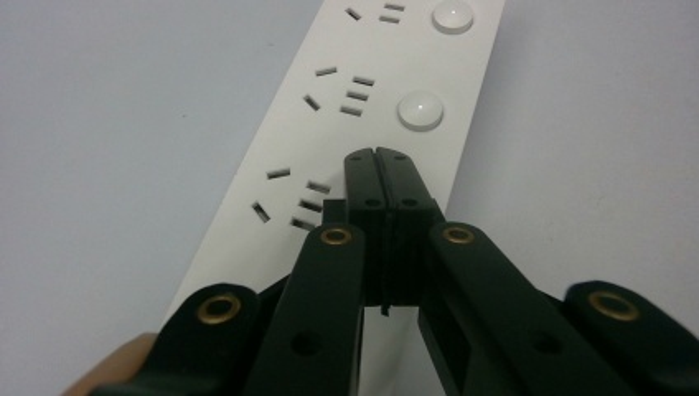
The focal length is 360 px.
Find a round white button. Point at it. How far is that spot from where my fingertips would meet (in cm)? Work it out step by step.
Where the fingertips would meet: at (382, 218), depth ≈ 11.2 cm
Round white button: at (421, 108), depth ≈ 11.7 cm
Ahead = object depth - fingertip depth = 11.7 - 11.2 = 0.5 cm
Right of the fingertips ≈ 1.3 cm
Down from the fingertips ≈ -3.6 cm
Straight-line distance = √(ahead² + right² + down²) = √(0.5² + 1.3² + (-3.6)²) = 3.9 cm
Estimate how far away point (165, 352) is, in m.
0.052
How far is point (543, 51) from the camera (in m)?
0.158
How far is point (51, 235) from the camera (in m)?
0.152
